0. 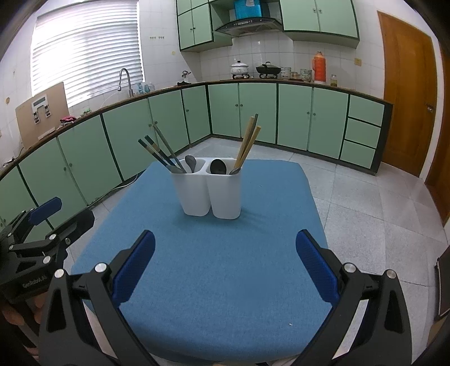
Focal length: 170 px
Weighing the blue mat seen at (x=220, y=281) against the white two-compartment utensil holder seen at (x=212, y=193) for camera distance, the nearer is the blue mat.
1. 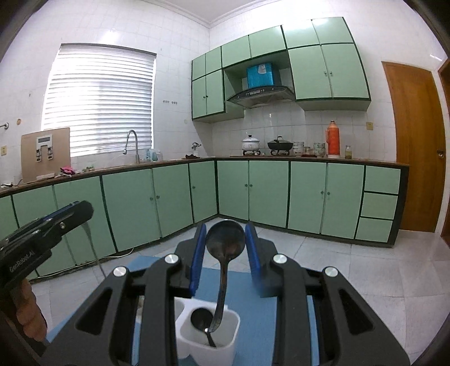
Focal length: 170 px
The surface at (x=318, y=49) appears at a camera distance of 1.131 metres.
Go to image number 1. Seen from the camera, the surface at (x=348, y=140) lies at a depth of 1.532 metres.
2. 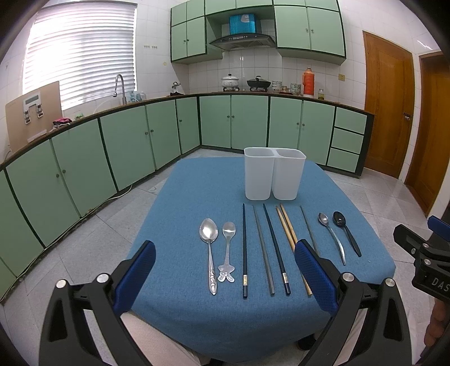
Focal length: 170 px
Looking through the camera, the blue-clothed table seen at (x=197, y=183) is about 0.519 metres away.
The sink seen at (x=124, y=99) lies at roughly 1.452 metres from the camera.
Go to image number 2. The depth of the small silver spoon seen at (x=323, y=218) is 0.354 metres.
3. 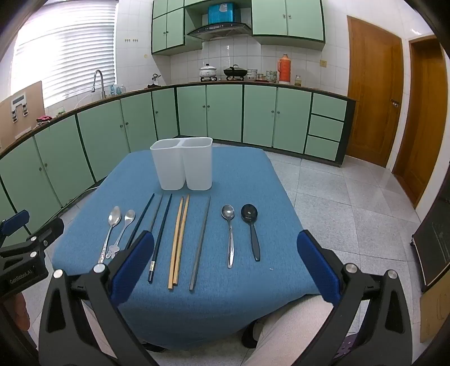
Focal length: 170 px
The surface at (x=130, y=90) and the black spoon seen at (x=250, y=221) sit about 2.401 metres from each other.
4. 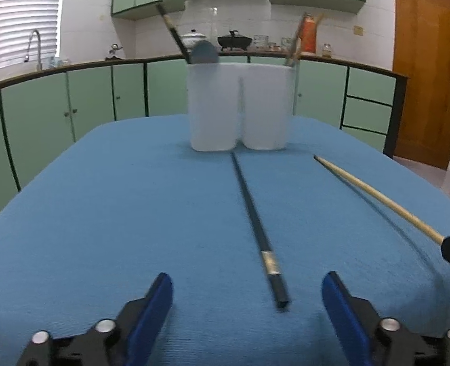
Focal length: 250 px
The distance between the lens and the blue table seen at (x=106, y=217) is 0.195 metres.
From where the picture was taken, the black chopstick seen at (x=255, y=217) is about 0.189 metres away.
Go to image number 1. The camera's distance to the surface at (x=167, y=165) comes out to 1.578 metres.
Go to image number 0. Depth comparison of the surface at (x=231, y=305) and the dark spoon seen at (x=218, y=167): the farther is the dark spoon seen at (x=218, y=167).
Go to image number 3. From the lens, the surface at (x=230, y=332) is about 0.247 metres away.
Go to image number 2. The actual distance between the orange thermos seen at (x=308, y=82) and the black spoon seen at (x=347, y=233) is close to 1.727 metres.
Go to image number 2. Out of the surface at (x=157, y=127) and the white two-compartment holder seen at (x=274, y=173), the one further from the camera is the surface at (x=157, y=127).
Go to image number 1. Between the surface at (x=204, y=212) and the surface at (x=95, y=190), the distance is 1.266 metres.
